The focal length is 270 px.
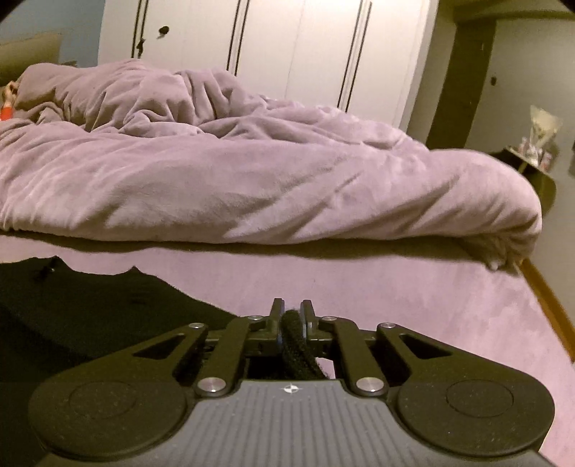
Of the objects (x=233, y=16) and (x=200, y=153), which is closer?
(x=200, y=153)

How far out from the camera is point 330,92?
1609mm

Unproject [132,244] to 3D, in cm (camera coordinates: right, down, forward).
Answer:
(-22.8, 0.1, 33.7)

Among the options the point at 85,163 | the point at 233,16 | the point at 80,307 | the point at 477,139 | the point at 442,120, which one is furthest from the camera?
the point at 442,120

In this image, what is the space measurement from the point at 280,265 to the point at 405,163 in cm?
26.9

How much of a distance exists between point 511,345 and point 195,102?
2.704ft

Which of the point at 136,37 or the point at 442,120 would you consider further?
the point at 442,120

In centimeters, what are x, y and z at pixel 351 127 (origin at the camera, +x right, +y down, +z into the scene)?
(16.5, -31.9, 67.7)

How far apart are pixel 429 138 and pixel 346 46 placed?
2.24 meters

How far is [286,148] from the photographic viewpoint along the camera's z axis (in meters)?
0.37

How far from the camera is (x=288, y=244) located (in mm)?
384

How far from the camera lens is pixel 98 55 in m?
1.33

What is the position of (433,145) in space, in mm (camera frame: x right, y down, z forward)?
(1848, -1281, 2982)

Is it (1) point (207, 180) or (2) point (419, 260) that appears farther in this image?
(2) point (419, 260)

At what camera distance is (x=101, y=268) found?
292mm

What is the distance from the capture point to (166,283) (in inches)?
10.59

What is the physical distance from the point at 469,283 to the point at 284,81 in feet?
5.64

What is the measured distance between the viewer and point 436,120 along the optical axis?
2.92 meters

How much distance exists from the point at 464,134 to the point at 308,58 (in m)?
2.00

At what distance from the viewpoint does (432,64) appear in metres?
2.54

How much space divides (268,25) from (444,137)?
2494 millimetres

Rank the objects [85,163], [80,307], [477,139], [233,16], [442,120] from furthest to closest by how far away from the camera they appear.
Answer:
[442,120] > [477,139] > [233,16] > [85,163] > [80,307]

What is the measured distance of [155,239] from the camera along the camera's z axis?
0.33m
